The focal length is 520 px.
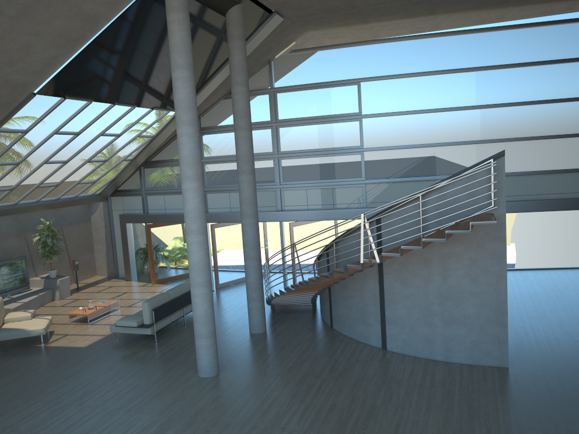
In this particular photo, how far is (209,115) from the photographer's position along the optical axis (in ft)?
50.9

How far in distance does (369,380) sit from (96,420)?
433cm

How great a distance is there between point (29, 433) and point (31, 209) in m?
8.77

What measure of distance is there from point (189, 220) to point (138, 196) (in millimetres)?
9025

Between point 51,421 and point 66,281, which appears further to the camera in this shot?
point 66,281

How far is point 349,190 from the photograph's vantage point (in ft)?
47.2

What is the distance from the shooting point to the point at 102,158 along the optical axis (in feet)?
47.3

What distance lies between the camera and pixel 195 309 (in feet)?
29.5

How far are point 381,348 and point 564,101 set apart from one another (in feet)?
26.6

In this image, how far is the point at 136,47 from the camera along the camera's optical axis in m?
9.96

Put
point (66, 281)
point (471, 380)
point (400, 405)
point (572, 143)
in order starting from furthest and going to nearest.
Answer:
point (66, 281)
point (572, 143)
point (471, 380)
point (400, 405)

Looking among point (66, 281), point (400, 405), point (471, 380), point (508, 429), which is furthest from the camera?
point (66, 281)

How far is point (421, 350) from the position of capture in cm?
935

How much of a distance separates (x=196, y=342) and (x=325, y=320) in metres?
3.63

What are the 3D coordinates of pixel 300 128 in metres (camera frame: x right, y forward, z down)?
(0.30, 14.56, -2.50)

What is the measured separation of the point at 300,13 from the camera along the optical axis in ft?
40.0

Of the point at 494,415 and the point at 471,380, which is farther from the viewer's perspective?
the point at 471,380

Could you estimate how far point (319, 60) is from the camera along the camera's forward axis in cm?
1419

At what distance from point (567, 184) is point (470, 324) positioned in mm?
6613

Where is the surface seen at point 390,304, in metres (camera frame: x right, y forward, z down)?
(1.88, 9.65, 1.63)

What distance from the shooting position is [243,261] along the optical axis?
16312 millimetres

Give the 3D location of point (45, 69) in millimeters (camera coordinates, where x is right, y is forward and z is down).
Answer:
(-4288, 9093, -2594)

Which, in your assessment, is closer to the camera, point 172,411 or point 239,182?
point 172,411
